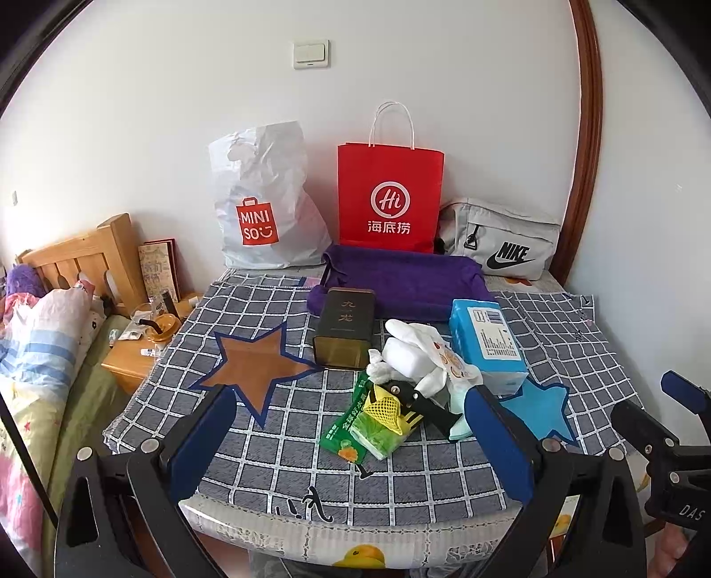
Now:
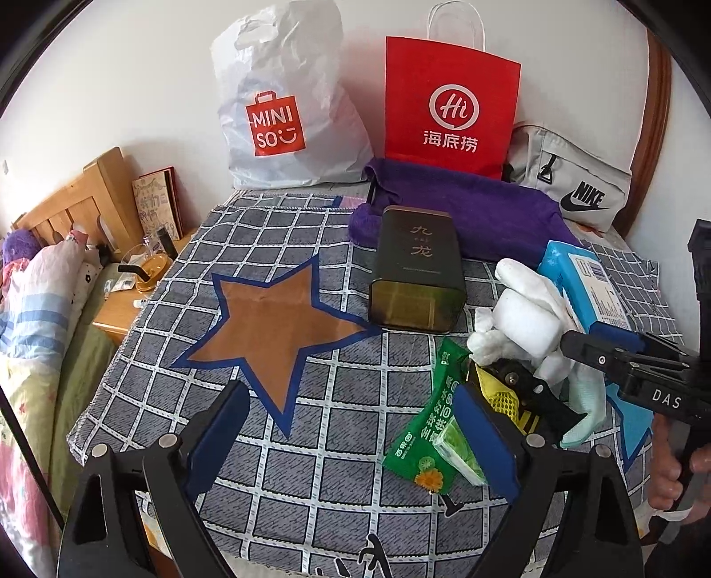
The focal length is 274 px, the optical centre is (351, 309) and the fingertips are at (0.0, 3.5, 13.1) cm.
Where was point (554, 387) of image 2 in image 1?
[435, 398]
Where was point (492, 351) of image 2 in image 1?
[381, 375]
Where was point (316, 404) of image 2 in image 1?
[280, 410]
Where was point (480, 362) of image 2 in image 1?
[375, 382]
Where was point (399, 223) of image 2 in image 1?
[335, 300]
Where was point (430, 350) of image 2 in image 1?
[354, 380]
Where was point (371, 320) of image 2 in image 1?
[317, 363]
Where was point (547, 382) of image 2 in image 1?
[421, 392]
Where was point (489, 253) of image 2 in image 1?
[406, 314]
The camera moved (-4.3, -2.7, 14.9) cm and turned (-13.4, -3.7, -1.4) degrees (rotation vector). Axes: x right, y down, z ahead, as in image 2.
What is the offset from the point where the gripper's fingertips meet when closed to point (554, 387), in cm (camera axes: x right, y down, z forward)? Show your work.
Match in image 1: (435, 398)
Lens distortion: too large to triangulate
Depth by eye ≈ 16.8 cm
Right of the camera ≈ 16.3 cm
Down from the camera ≈ 6.3 cm
From the fingertips = (right, down, depth) - fingertips = (16.3, 6.3, 16.8) - (0.0, 3.5, 13.1) = (16.3, 2.8, 3.7) cm
Between the fingers? no
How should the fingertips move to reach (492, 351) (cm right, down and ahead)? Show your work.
Match in image 1: (381, 375)
Lens distortion: too large to triangulate
Depth by eye ≈ 17.2 cm
Right of the camera ≈ 9.9 cm
Down from the camera ≈ 3.0 cm
From the fingertips = (right, down, depth) - fingertips = (9.9, 3.0, 17.2) - (0.0, 3.5, 13.1) = (9.9, -0.5, 4.1) cm
Between the fingers? no
